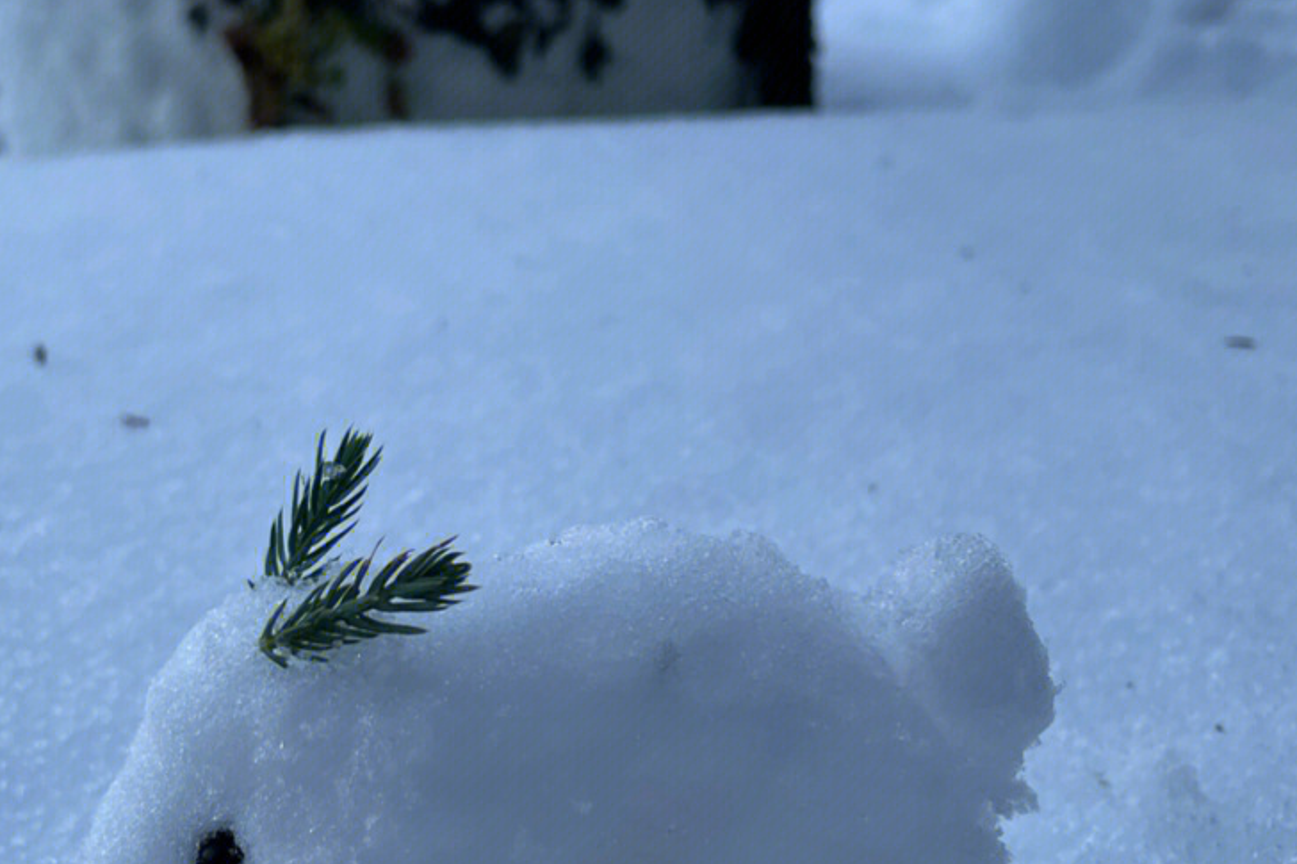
Say the depth of the snow rabbit sculpture. Tell me briefly.
Answer: Maybe 11.5 inches.
Distance between the point at (856,852) and the snow rabbit sculpture near (571,816) please
Tell me briefly.
Answer: Just about 1.5 inches.
What distance separates the point at (505,791) from the camera? Tell me briefly.
Answer: Looks like 11.4 inches.
depth from camera for the pine needle cluster
Tell me briefly.
Answer: Its depth is about 11.5 inches.
